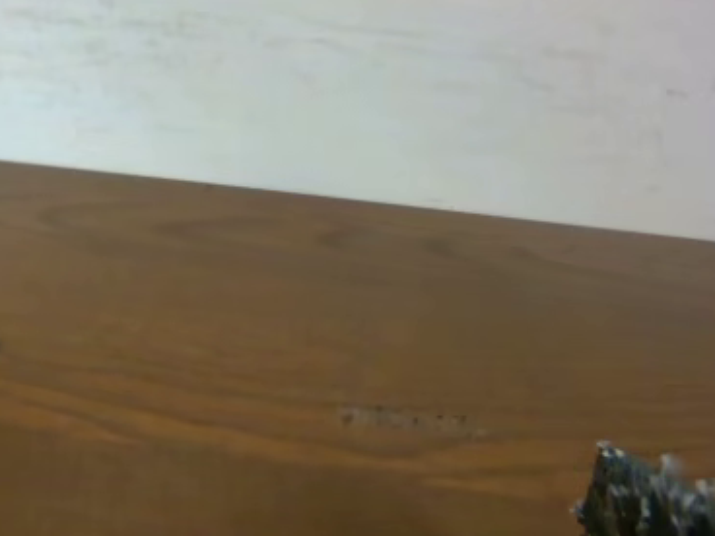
closer one (the spot at <158, 307>, the spot at <168, 418>): spot at <168, 418>
camera depth of the spot at <236, 2> (cm): 52
lens-to-spot at <517, 502> distance (cm): 32
